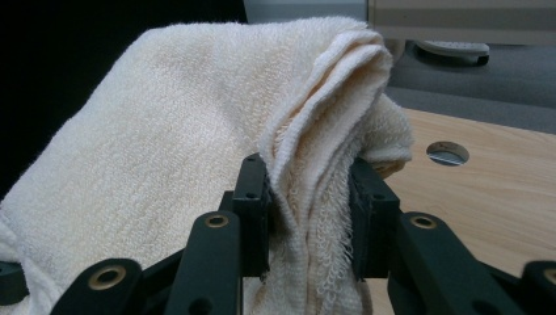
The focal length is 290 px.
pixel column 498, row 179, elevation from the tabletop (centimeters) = 0.0
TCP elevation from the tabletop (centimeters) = 19.2
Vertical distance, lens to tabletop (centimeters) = 27.5
